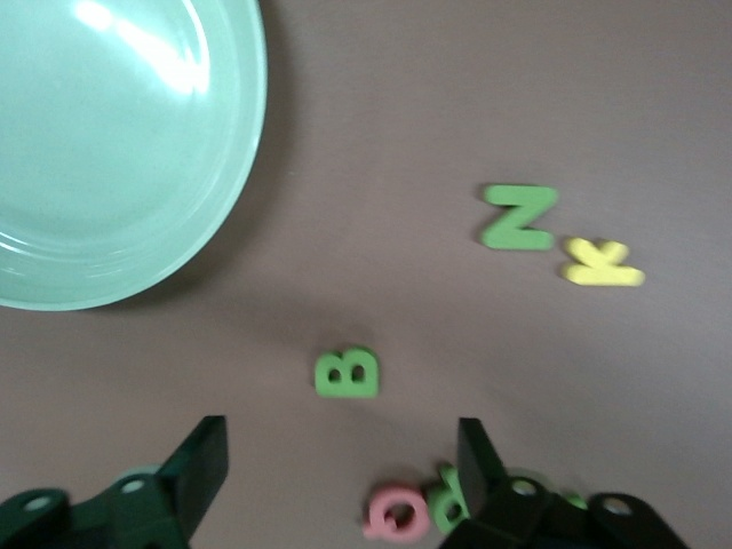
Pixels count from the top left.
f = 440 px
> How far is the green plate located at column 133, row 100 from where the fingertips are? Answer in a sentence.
I'd put it at 17.5 cm.
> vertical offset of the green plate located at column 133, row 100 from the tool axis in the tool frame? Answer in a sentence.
Go 13.9 cm up.
